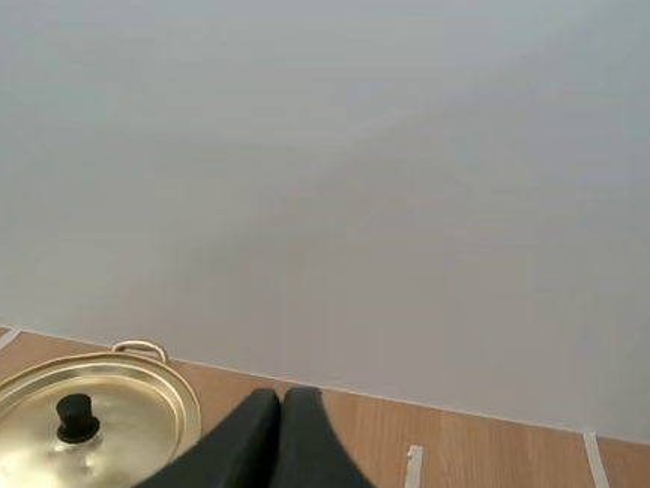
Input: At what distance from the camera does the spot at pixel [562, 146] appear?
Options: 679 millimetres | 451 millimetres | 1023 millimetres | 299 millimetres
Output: 451 millimetres
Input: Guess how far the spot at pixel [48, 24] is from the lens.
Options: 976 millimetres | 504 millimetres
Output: 504 millimetres
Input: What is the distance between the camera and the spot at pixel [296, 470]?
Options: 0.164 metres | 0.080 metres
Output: 0.080 metres
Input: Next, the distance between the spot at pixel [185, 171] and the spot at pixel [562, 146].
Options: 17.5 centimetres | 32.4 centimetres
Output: 32.4 centimetres
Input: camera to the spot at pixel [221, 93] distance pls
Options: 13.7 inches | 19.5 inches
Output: 19.5 inches
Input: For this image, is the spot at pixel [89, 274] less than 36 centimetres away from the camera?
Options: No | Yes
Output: No
